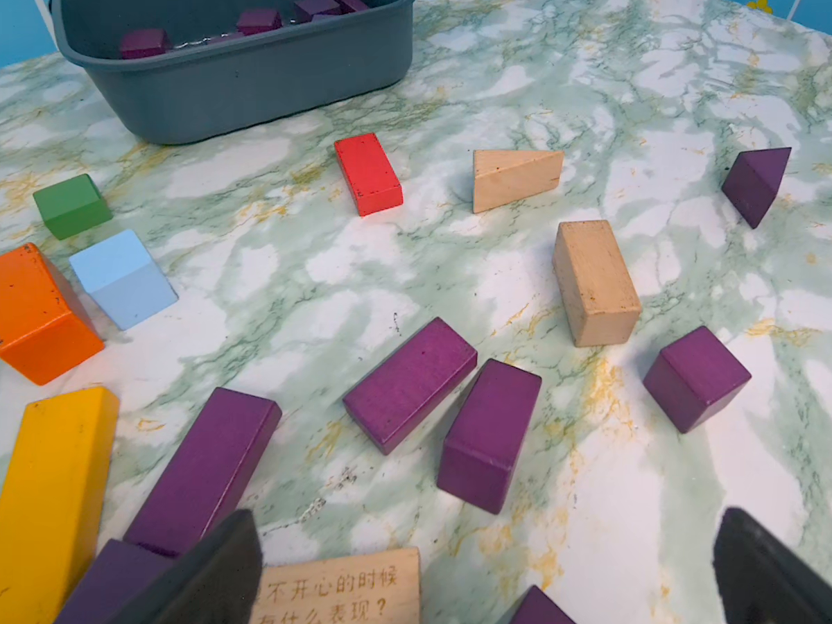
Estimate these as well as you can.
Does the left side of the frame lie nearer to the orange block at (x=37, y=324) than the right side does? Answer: Yes
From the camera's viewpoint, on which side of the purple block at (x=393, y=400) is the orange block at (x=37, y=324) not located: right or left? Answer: Right
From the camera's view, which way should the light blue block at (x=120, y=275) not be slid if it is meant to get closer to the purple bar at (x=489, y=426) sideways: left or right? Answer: Left
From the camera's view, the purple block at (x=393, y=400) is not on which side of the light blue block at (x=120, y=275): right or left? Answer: Left
